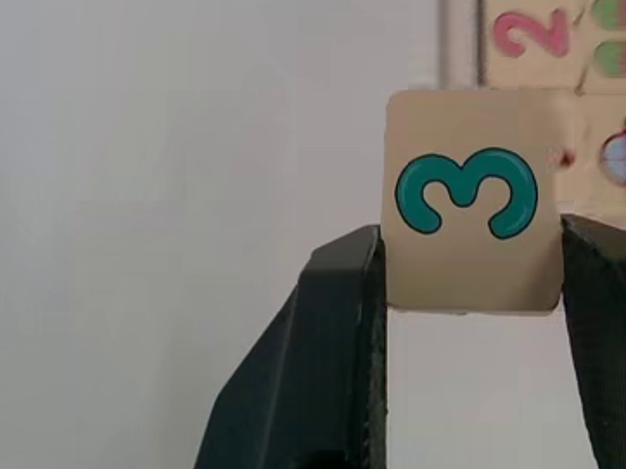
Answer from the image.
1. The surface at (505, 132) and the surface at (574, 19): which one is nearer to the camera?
the surface at (505, 132)
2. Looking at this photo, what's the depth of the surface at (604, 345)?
3.1in
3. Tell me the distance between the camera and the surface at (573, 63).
7.2in
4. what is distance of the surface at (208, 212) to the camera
7.8in
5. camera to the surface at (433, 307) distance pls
3.8in
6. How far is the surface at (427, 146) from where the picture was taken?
3.9in
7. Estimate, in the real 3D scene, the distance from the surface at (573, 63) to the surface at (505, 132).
4.0in
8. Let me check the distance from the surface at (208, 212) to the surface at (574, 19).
4.7in
